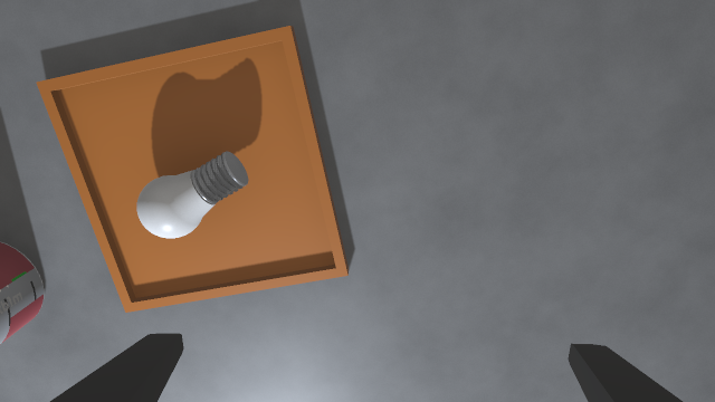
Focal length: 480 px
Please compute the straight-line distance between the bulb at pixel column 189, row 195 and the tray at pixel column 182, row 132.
around 0.051m
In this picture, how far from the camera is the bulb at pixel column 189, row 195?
around 0.300m
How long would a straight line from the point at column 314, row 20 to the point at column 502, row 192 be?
around 0.168m
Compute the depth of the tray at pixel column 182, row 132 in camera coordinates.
around 0.323m
